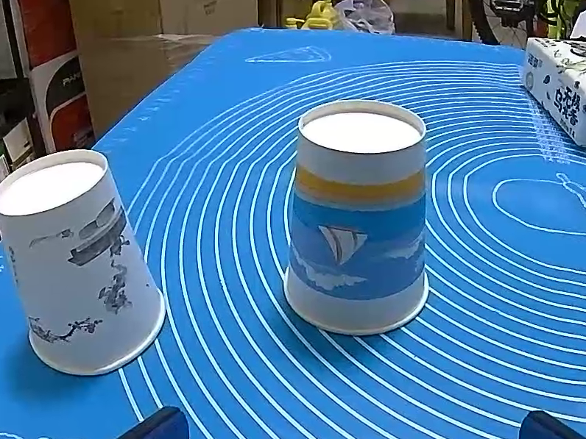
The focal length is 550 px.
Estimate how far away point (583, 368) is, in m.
0.22
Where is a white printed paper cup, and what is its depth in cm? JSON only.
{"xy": [92, 303], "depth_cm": 19.4}
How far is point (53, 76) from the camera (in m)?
0.94
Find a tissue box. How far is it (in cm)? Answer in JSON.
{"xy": [567, 77], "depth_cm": 37.6}
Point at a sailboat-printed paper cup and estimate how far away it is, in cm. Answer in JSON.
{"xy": [358, 193], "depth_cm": 19.8}
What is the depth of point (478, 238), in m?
0.29
